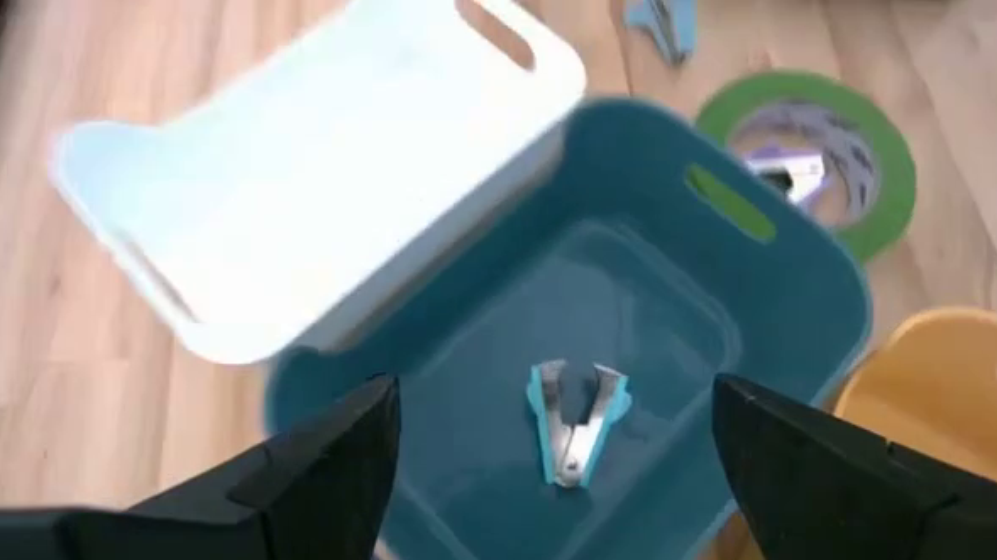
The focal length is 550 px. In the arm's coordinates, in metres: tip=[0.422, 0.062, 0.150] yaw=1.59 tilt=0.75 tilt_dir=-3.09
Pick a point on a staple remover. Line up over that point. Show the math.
Staple remover: pixel (581, 445)
Spot straight below the gripper: (545, 482)
Offset right in the picture ≈ 0.016 m
Offset up in the picture ≈ 0.015 m
Picture right, in the arm's axes = (cos(yaw), sin(yaw)) = (cos(1.59), sin(1.59)) = (-0.019, 1.000)
Picture up, in the arm's axes = (-sin(yaw), cos(yaw)) = (-1.000, -0.019)
Move = offset right × picture right + offset up × picture up = 0.016 × (-0.019, 1.000) + 0.015 × (-1.000, -0.019) = (-0.015, 0.016) m
New position = tip + move = (0.422, 0.062) + (-0.015, 0.016) = (0.407, 0.078) m
Length of the move = √((-0.015)² + 0.016²) = 0.022 m
Lined up already (within 0.02 m)? 0.022 ≥ 0.02, so no
